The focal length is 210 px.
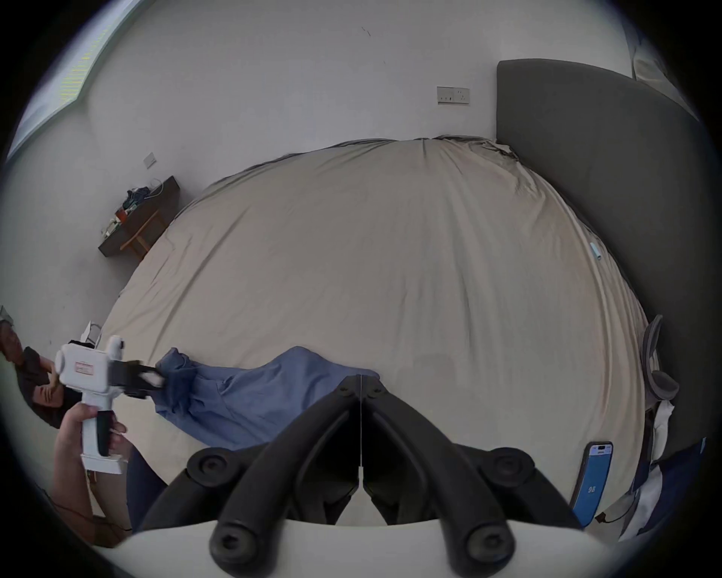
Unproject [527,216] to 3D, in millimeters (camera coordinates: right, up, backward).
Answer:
(447, 196, -440)

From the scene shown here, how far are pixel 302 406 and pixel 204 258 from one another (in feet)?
1.919

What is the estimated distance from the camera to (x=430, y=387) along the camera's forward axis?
10.38 inches

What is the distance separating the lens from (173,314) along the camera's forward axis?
0.438 metres

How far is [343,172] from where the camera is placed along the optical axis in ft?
2.459

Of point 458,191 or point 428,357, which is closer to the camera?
point 428,357

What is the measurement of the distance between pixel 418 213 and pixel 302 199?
1.281 feet

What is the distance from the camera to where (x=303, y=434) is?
6.1cm

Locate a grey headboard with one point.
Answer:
[586, 156]

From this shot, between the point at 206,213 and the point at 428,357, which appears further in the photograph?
the point at 206,213

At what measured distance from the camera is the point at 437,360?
0.285 m

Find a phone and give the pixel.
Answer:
(592, 480)

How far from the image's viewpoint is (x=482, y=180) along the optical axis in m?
0.576

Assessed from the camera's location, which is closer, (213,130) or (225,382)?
(225,382)

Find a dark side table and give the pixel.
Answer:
(137, 222)

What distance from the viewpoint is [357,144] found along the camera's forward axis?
100.2 cm

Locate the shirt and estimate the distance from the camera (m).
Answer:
[249,395], 0.275 m

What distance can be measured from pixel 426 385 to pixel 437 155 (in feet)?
2.919

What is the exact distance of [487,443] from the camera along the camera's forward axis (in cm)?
19.8

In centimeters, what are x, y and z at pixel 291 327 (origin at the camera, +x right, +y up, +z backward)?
(-12.1, -6.6, -36.1)

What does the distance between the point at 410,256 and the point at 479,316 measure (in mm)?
179
